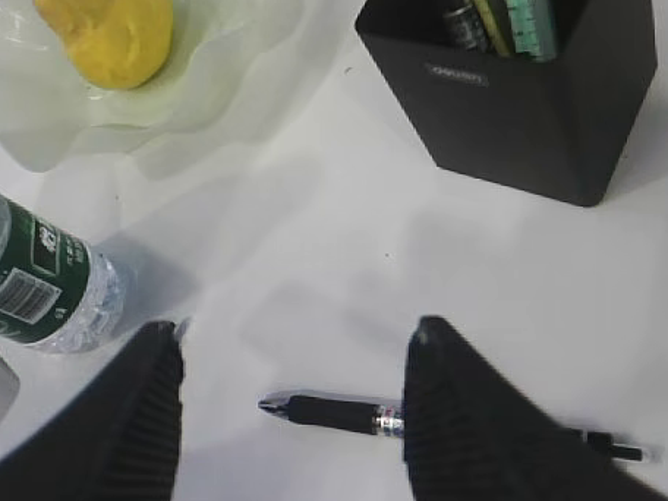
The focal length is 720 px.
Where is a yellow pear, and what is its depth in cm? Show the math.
Pixel: (106, 21)
Opposite edges: (50, 27), (173, 27)
Apparent span = 173 − 50 = 123 px
True span ≈ 7.1 cm
Distance from the camera = focal length × true span / apparent span = 720 × 7.1 / 123 = 41.6 cm
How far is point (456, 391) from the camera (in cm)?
9.1
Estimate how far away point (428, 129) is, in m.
0.29
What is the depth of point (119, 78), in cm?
42.9
